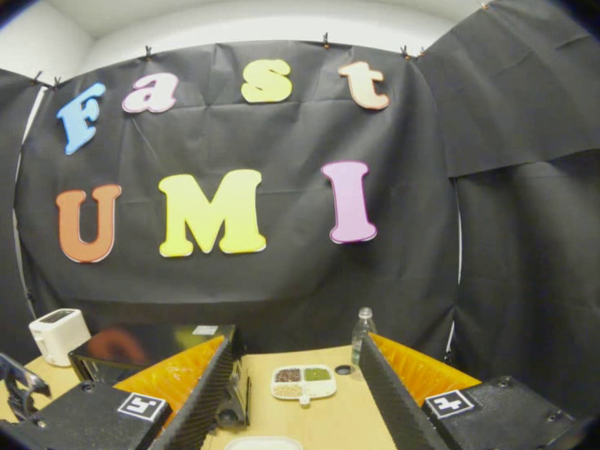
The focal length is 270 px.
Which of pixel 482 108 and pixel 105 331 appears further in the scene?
pixel 482 108

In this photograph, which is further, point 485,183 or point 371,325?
point 485,183

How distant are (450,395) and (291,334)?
32.86 inches

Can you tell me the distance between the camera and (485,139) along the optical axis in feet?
2.275

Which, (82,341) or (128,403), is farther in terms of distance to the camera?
(82,341)

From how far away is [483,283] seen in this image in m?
0.748

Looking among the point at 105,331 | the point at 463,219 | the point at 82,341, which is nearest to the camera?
the point at 105,331

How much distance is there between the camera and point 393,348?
122 mm

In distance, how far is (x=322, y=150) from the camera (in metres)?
0.912

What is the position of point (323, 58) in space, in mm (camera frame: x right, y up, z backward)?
(116, 859, -960)

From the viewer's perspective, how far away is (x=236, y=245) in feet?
2.767

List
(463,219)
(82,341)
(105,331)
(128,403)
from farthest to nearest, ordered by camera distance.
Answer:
1. (463,219)
2. (82,341)
3. (105,331)
4. (128,403)

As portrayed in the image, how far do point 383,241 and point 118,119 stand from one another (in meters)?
1.187

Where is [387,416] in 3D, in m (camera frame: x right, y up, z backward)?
(0.040, -0.093, -0.080)

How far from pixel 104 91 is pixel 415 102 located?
1.404m

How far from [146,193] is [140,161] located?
5.87 inches

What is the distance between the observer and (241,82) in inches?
35.66

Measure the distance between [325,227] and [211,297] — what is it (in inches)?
18.33

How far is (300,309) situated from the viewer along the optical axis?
2.723 ft

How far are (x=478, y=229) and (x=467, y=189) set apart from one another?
0.182 metres

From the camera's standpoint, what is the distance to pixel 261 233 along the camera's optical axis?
0.859 m

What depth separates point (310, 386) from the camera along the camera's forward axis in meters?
0.526

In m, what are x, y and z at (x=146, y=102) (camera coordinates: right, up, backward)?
(-0.625, 0.589, -0.838)
